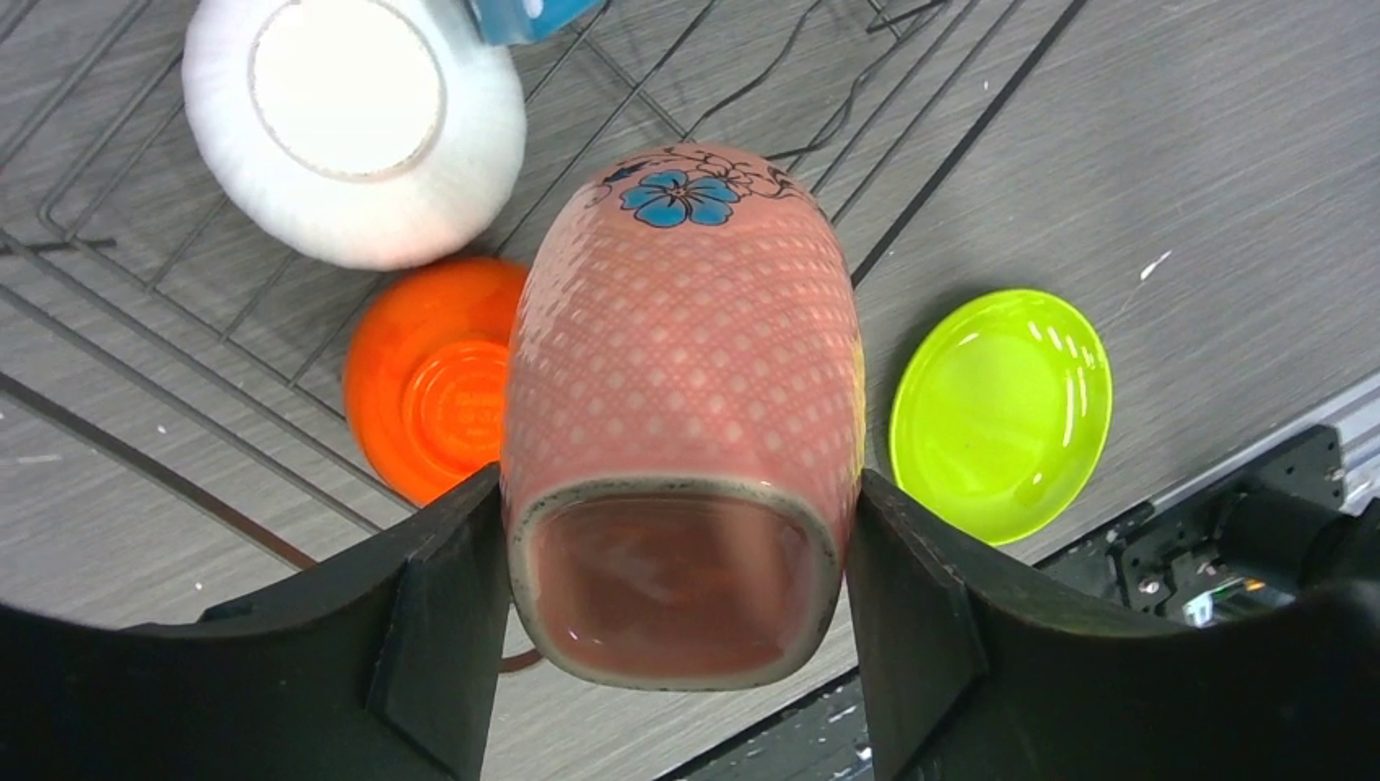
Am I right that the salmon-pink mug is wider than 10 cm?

No.

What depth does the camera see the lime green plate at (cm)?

41.3

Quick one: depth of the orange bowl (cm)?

25.3

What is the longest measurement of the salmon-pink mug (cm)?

11.0

